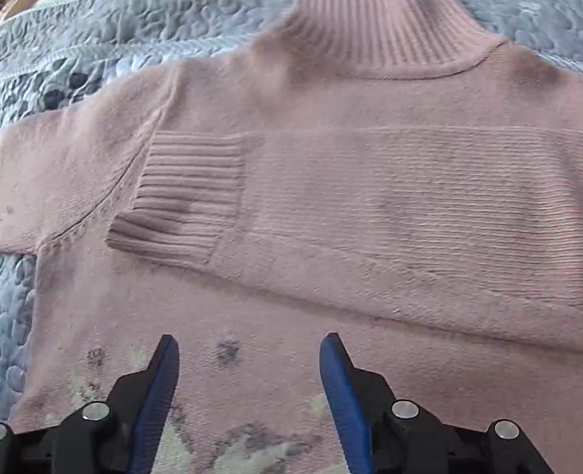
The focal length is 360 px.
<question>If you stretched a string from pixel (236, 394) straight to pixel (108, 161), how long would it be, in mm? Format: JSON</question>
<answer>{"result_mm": 194}</answer>
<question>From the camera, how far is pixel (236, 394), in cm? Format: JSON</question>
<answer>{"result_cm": 16.6}</answer>
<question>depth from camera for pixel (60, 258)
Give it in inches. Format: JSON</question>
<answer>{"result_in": 8.5}</answer>
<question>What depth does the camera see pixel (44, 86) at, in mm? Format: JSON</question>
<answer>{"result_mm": 288}</answer>
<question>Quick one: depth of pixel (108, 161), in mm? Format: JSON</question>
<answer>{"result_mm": 244}</answer>
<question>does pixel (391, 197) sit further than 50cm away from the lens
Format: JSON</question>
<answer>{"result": false}</answer>
